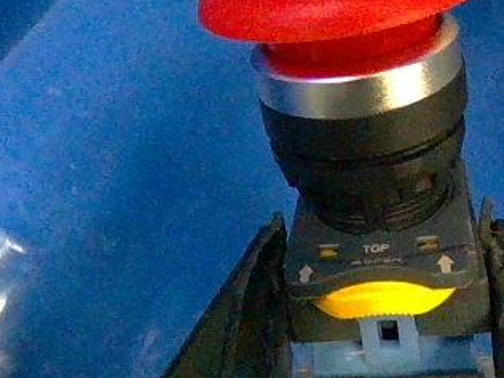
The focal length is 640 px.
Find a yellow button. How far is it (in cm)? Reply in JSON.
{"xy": [380, 297], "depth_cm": 8.4}
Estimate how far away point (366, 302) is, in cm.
8.4
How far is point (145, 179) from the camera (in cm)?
28.3
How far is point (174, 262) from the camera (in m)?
0.278
